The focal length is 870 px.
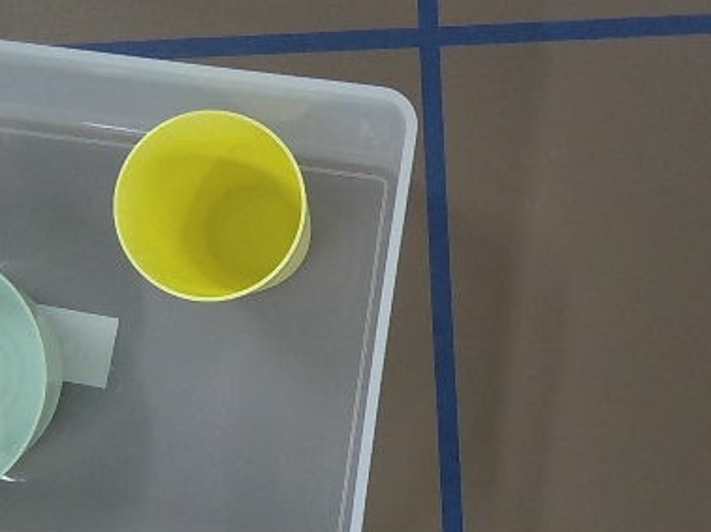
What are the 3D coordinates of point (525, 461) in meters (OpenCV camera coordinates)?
(0.083, 0.095, 0.416)

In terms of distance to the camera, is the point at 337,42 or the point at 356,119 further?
the point at 337,42

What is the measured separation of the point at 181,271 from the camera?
0.40m

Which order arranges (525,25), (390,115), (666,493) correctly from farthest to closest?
(525,25)
(666,493)
(390,115)

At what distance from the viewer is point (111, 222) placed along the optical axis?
1.465 ft

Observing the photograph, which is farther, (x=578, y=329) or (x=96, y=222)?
(x=96, y=222)

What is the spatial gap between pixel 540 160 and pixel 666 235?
0.07 meters

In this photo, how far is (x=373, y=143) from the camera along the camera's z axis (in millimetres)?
400

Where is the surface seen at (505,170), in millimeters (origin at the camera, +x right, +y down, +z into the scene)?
(74, -47, 431)

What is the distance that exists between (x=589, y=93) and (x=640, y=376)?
0.14 metres

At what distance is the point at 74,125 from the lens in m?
0.45

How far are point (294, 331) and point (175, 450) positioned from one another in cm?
8.2

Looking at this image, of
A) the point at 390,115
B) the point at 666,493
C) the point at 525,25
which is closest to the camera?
the point at 390,115

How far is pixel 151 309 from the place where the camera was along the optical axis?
1.448 feet

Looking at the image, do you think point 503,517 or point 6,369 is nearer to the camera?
point 503,517

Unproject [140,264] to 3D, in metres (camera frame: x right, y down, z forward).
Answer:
(-0.086, 0.000, 0.363)

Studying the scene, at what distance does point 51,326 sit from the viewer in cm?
44.5

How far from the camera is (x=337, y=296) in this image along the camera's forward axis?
1.420 ft

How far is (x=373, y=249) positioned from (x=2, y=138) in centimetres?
19.2

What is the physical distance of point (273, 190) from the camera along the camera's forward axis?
0.44 metres

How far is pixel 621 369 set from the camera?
1.364 feet

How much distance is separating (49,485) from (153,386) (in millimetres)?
70

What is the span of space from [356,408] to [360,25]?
191 mm
